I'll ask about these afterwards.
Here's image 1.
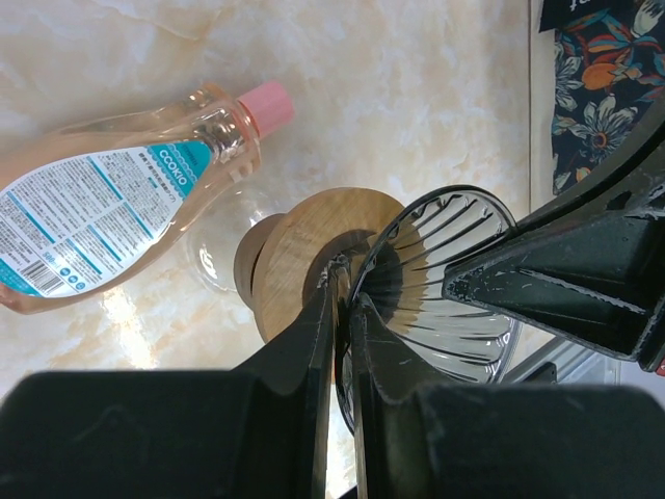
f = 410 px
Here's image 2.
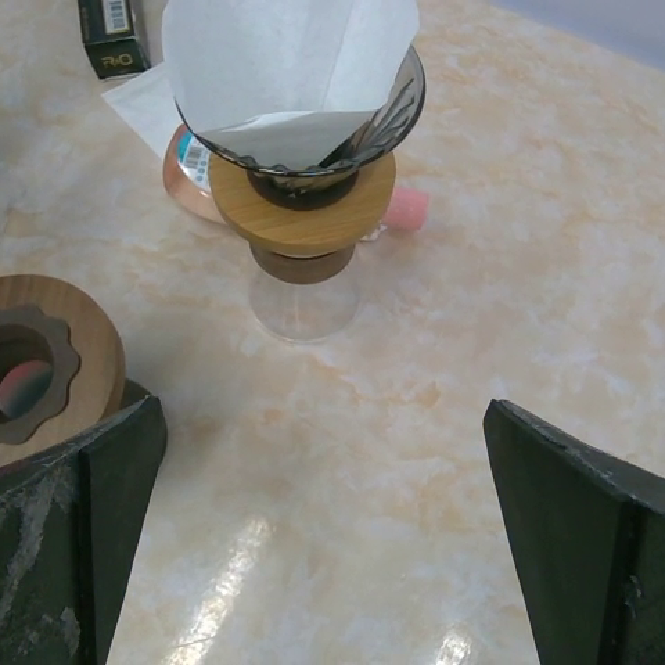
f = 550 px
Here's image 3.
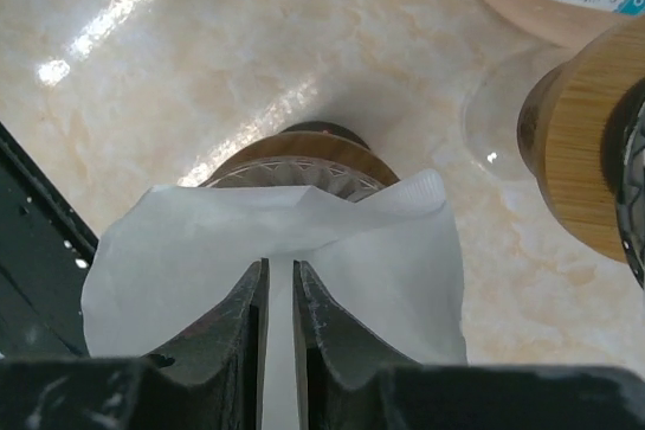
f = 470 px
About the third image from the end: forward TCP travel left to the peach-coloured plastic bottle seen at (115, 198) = 3.2 in
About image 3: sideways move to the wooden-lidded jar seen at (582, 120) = right by 4.4 in
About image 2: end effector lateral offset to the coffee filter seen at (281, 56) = left by 0.9 in
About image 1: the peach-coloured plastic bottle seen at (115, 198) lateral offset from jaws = left by 4.8 in
